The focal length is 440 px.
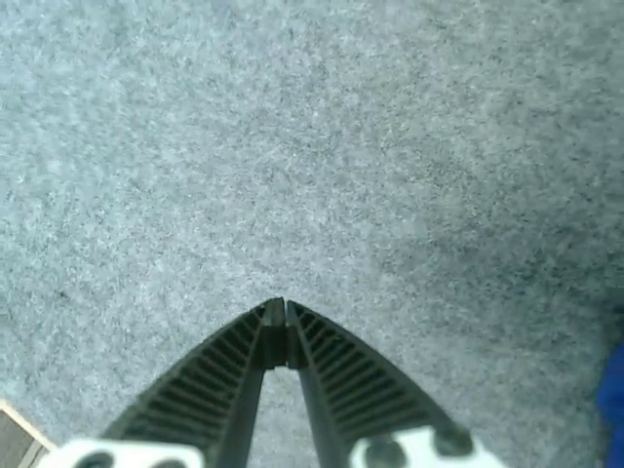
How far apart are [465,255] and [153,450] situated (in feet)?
0.618

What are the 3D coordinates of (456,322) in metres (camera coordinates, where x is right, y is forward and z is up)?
(0.075, 0.227, -0.045)

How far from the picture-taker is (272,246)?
248mm

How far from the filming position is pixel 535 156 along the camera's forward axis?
22.2 cm

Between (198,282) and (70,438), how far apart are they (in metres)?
0.123

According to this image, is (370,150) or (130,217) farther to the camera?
(130,217)

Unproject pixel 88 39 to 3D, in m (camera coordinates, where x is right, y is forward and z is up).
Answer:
(-0.138, 0.275, 0.121)

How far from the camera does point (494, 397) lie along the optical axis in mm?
222

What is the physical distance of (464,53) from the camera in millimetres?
232

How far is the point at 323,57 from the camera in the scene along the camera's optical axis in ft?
0.805

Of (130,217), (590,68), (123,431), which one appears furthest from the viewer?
(130,217)

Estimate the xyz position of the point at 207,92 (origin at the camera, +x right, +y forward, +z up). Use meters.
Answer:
(-0.060, 0.258, 0.083)

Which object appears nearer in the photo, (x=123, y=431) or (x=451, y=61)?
(x=123, y=431)

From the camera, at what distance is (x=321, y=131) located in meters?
0.245

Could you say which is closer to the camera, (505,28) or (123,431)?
(123,431)

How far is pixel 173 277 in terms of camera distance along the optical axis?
258mm

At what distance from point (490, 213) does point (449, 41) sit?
9.3cm

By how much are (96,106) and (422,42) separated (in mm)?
196

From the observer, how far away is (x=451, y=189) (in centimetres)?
23.0

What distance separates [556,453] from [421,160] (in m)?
0.160

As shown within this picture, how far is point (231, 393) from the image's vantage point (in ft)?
0.306

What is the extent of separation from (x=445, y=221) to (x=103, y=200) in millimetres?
200

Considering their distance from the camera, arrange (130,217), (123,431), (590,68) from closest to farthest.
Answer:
1. (123,431)
2. (590,68)
3. (130,217)
